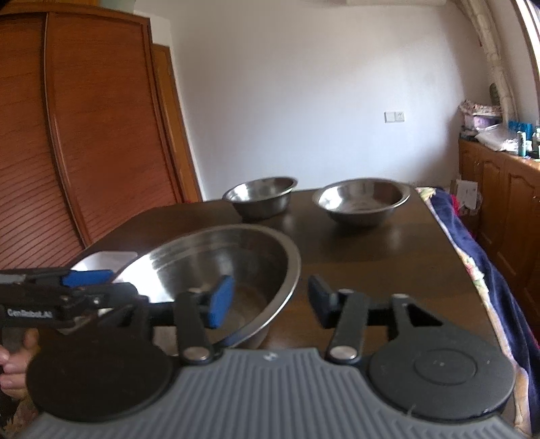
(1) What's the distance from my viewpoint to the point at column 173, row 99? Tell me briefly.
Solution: I'd estimate 1.96 meters.
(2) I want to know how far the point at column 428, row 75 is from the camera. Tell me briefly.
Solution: I'd say 1.39 meters.
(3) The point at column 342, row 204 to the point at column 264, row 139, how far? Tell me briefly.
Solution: About 1.84 meters, straight-line.
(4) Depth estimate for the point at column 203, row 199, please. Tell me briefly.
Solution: The point at column 203, row 199 sits about 2.41 meters away.
